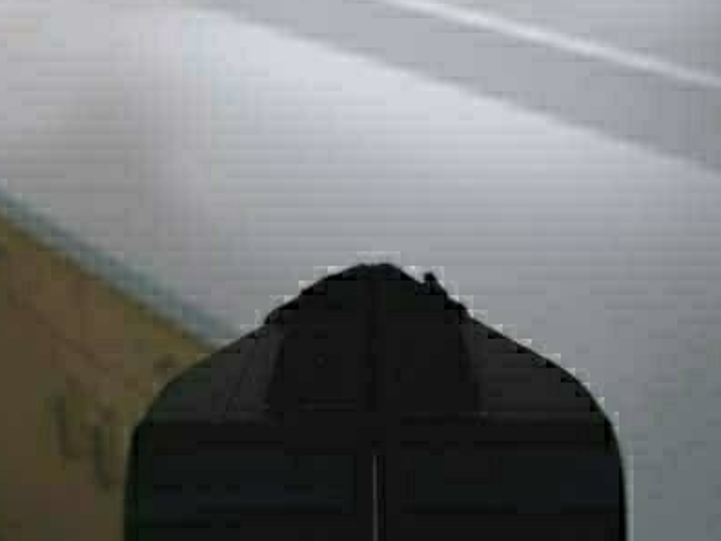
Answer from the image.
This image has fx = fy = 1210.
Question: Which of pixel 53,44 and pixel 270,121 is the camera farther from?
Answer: pixel 53,44

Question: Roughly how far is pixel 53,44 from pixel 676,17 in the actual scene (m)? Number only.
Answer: 0.87

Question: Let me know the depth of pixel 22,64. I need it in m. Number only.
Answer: 1.63

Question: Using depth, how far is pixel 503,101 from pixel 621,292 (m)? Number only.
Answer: 0.48

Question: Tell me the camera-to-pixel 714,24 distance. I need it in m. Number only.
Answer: 1.26

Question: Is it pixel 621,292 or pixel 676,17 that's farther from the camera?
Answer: pixel 676,17

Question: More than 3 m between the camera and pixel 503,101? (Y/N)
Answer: N

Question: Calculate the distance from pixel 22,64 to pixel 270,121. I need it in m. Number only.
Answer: 0.40

